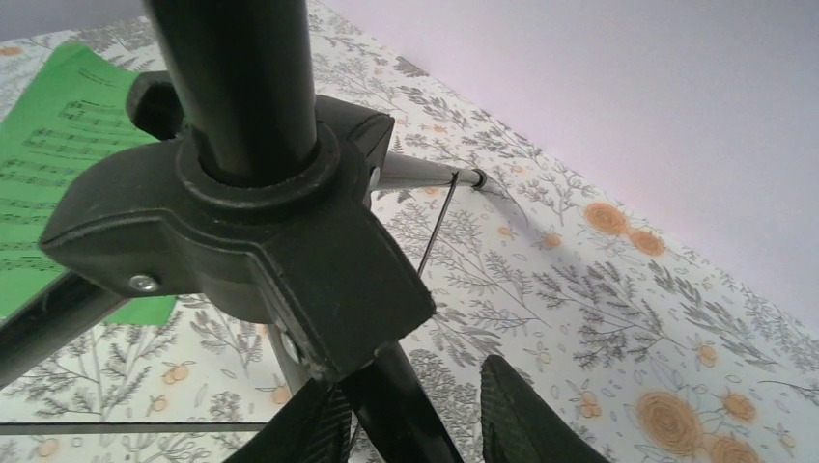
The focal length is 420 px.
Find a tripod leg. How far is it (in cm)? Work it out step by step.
Pixel: (72, 304)
Endpoints: (32, 299), (64, 345)
Apparent size = sqrt((64 - 32)^2 + (345 - 299)^2) = 56 px
True size: about 1.4 cm
Distance from the camera = focal length * true size / apparent size = 420 * 1.4 / 56 = 10.5 cm
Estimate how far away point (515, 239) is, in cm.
35.6
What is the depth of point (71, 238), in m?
0.084
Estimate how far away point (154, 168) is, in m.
0.089
